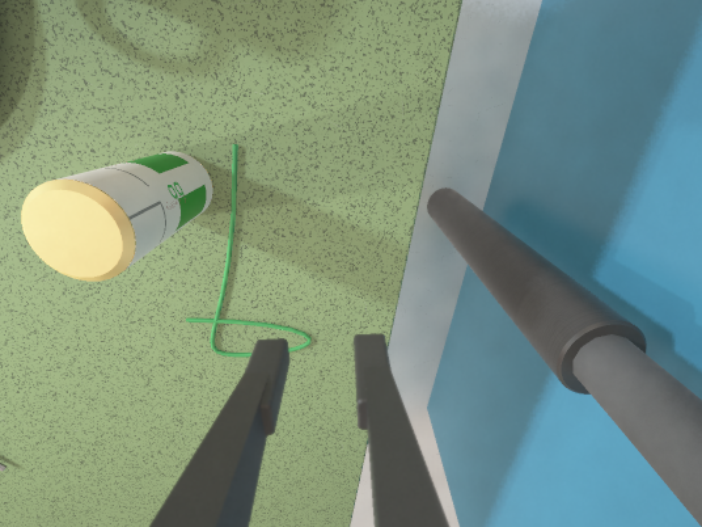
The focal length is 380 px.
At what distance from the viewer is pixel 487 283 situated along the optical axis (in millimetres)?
558

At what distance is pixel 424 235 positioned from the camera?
39.50 inches

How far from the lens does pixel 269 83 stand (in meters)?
0.29

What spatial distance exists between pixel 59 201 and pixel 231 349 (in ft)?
0.73

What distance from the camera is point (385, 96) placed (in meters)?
0.29

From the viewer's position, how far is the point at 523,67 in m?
0.86

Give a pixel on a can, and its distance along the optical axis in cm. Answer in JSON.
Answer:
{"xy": [114, 213], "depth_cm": 19.0}

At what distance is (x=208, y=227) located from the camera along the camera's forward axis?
1.084 feet

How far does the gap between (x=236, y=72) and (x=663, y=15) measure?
548 mm

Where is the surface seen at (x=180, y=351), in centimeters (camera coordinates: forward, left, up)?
(37.7, 16.7, -8.7)

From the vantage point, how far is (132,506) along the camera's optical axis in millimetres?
458

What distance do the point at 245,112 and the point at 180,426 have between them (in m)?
0.33

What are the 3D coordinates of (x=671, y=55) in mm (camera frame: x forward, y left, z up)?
(461, -392, 253)

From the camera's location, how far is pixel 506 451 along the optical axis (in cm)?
70.8
